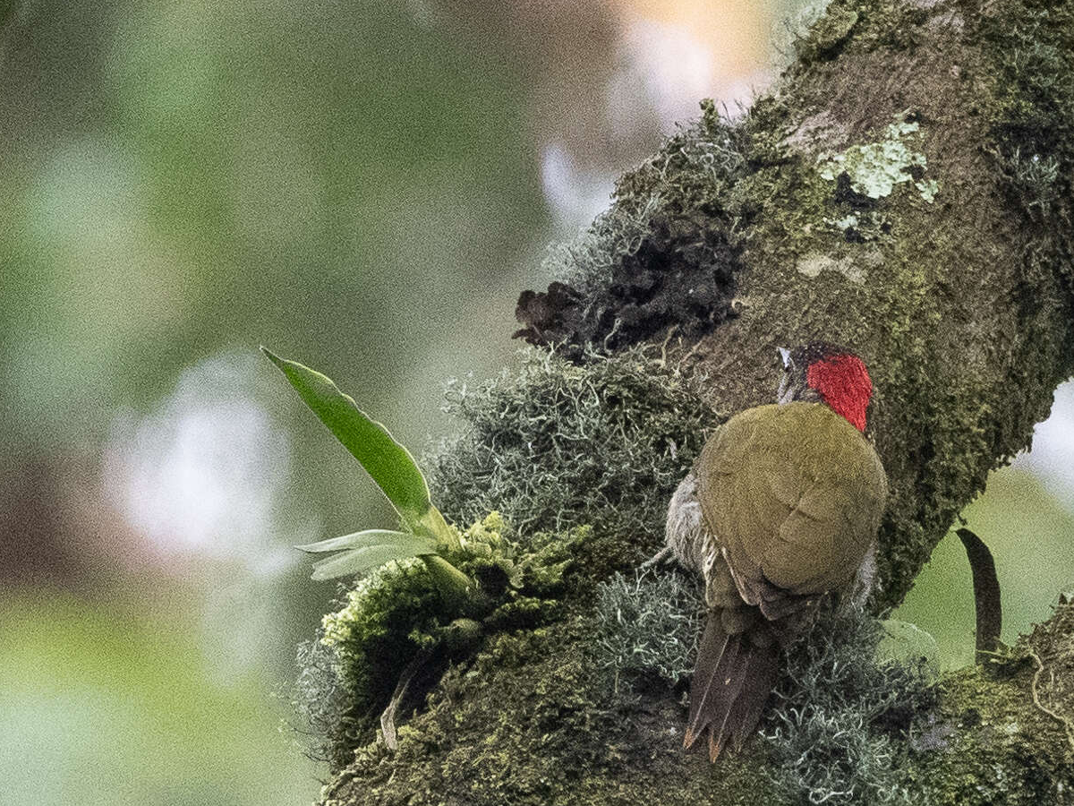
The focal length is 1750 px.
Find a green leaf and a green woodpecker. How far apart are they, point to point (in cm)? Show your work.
Green leaf: pixel (370, 450), depth ≈ 63.9 cm
Green woodpecker: pixel (776, 530), depth ≈ 70.0 cm
Difference in the image plane ≈ 15.8 cm
Depth difference = 70.0 - 63.9 = 6.1 cm
Distance = sqrt(difference in the image plane^2 + depth difference^2) = sqrt(15.8^2 + 6.1^2) = 16.9 cm
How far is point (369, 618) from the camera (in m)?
0.665
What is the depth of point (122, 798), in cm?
92.1
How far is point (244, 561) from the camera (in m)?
0.969
